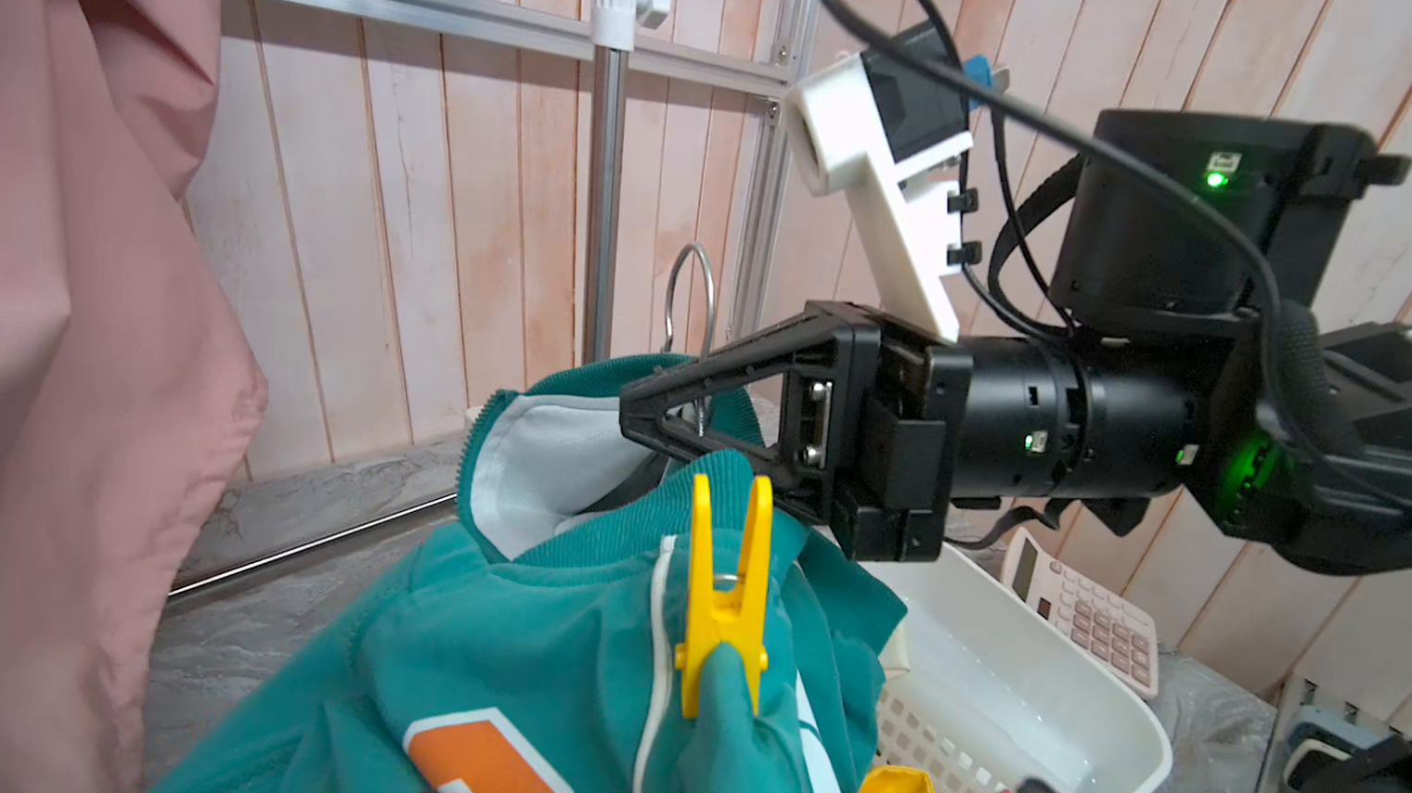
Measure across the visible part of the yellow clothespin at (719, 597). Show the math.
Actual span ≈ 1.8 cm
Edges: (689, 596), (767, 599)
Span in pixels = √((767 - 689)² + (599 - 596)²) = 78 px
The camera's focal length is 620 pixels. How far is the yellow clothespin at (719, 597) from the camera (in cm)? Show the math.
Depth = focal length × actual span / span in pixels = 620 × 1.8 / 78 = 14.3 cm
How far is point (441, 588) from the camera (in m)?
0.20
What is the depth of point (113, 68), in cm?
32.2
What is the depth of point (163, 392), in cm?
33.3
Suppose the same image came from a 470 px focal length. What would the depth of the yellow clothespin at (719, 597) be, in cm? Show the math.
Depth = focal length × actual span / span in pixels = 470 × 1.8 / 78 = 10.8 cm
